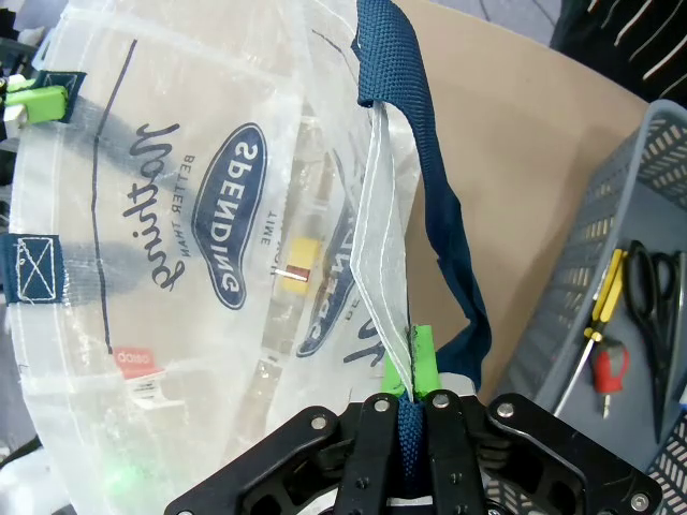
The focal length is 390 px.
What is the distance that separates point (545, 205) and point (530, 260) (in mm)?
55

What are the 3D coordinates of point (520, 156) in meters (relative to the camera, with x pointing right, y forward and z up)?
(0.168, 0.335, 0.104)

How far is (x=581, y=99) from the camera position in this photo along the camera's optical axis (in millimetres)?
328

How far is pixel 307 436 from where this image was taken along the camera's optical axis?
0.312 feet

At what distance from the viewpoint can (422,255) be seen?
341 millimetres

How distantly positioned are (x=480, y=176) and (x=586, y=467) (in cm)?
30.7

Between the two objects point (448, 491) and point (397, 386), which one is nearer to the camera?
point (448, 491)

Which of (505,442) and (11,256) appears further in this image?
(11,256)

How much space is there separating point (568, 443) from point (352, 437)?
5.7 centimetres

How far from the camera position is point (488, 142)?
33.8 centimetres

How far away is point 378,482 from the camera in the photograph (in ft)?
0.25

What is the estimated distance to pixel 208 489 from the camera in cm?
7.6

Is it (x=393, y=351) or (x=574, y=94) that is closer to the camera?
(x=393, y=351)

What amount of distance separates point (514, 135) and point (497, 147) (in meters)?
0.02

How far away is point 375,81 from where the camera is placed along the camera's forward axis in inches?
4.33

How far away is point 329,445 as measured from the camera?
0.10 meters

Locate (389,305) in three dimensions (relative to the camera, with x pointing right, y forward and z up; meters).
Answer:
(0.014, 0.121, -0.013)

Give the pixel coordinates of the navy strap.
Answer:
(429, 193)
